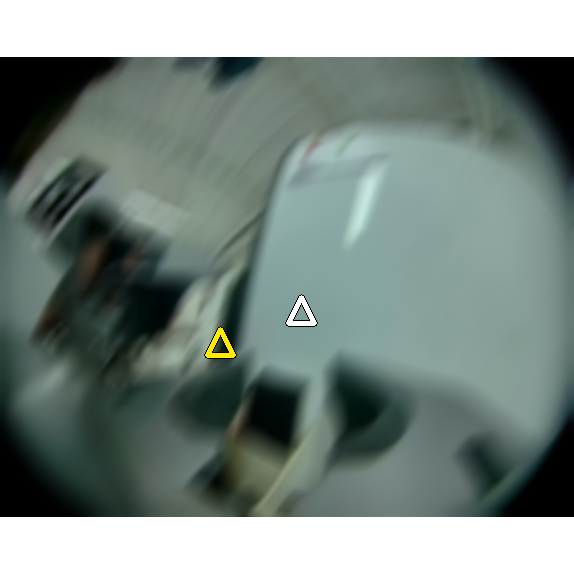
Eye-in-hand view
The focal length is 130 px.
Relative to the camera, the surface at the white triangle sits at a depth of 15 cm.
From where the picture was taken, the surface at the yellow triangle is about 18 cm away.
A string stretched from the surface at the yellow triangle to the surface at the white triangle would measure 13 cm.
